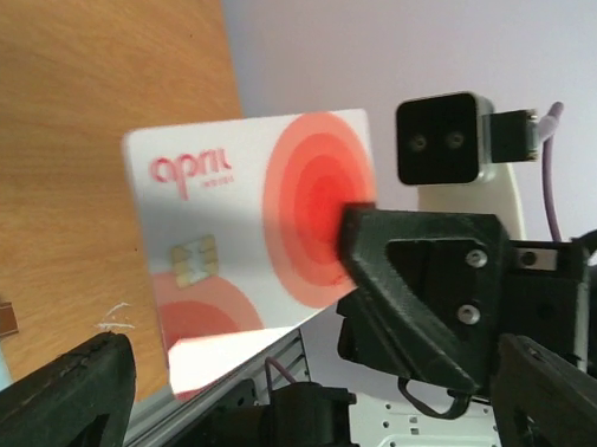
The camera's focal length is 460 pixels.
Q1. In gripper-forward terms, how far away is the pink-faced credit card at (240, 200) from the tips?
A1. 2.1 cm.

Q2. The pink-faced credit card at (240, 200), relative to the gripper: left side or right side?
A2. Left.

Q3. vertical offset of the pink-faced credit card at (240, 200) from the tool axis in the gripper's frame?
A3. Up by 2.7 cm.

